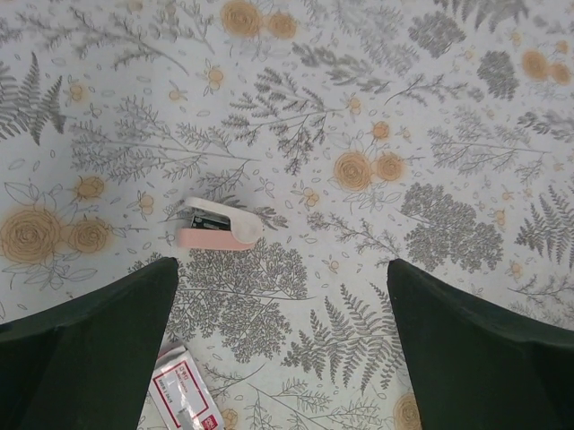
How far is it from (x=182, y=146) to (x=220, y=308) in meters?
0.144

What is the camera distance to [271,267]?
12.24 inches

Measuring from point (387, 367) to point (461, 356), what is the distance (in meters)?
0.267

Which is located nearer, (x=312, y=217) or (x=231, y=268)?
(x=231, y=268)

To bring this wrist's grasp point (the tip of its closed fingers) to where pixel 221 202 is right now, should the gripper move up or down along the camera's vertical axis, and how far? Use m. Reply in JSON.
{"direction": "up", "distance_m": 0.033}

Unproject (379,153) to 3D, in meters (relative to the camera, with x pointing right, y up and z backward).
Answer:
(0.092, 0.067, -0.353)

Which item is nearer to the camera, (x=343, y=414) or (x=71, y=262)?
(x=71, y=262)

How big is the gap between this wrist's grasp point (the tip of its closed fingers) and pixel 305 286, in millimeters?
173

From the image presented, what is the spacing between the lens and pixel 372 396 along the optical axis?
32.0cm

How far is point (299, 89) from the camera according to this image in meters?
0.339

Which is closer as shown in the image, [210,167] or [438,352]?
[438,352]

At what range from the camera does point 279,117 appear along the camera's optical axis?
0.330 m

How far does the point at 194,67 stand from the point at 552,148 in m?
0.418

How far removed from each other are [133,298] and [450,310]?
0.092 metres

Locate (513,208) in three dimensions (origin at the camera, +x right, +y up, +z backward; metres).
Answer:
(0.251, 0.013, -0.387)

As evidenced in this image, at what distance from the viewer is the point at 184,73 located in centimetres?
31.3

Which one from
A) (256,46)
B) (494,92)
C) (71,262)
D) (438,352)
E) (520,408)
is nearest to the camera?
(520,408)

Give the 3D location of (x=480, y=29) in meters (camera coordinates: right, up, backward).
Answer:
(0.226, 0.226, -0.408)

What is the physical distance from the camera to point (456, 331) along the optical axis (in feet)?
0.290

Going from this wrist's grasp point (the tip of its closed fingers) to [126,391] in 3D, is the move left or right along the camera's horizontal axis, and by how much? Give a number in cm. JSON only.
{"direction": "left", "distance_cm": 4.5}

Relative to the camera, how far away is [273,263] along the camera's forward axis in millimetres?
312

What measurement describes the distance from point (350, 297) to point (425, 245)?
0.098 meters

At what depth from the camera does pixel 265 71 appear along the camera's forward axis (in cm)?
33.3

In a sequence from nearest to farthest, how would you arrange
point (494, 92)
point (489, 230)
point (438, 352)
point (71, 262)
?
point (438, 352) < point (71, 262) < point (489, 230) < point (494, 92)

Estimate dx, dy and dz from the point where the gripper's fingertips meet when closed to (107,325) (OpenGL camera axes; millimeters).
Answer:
(-45, -10, 57)

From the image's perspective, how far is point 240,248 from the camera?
0.282 meters

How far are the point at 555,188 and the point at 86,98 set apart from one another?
1.649ft
